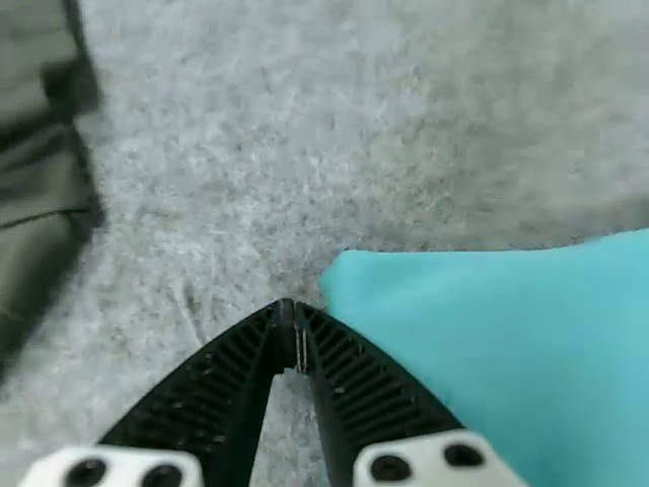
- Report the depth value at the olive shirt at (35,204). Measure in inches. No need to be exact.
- Roughly 5 inches
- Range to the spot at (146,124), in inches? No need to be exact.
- Roughly 5 inches
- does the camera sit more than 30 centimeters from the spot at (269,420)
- No
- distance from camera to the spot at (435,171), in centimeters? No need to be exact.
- Roughly 14 centimeters
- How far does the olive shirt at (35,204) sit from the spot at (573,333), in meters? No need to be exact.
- Roughly 0.15 meters
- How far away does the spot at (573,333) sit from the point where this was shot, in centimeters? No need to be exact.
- Roughly 13 centimeters
